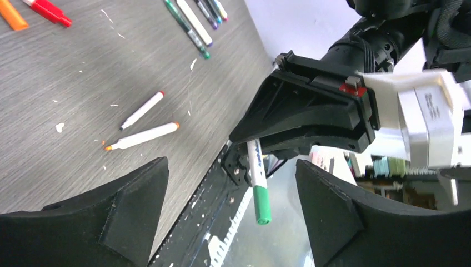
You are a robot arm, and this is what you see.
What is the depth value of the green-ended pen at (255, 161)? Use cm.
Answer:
~22.1 cm.
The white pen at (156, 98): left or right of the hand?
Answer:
Left.
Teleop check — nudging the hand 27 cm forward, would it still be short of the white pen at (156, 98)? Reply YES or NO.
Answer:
NO.
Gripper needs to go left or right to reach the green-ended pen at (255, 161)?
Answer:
Right.
